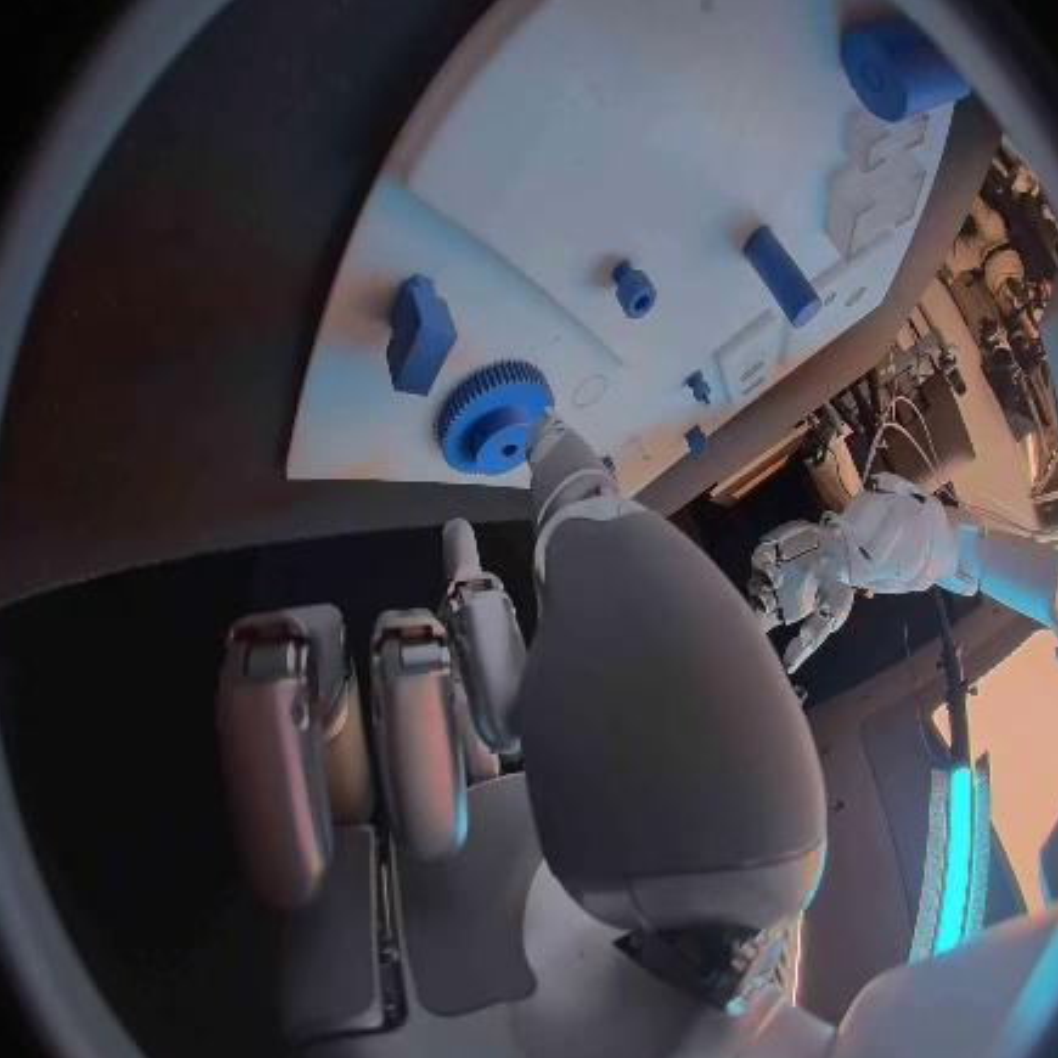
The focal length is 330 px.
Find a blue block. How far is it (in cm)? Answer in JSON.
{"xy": [419, 327], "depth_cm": 7.5}
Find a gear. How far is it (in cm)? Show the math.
Location: (494, 417)
Edges: (463, 470), (521, 360)
Span in the image = sqrt((521 - 463)**2 + (470 - 360)**2) = 124 px
Actual span ~ 5.3 cm
Distance = focal length * actual span / span in the image = 330 * 5.3 / 124 = 14.1 cm
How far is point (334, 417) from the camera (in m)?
0.111
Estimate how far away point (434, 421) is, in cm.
14.5
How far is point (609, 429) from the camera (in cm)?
23.8
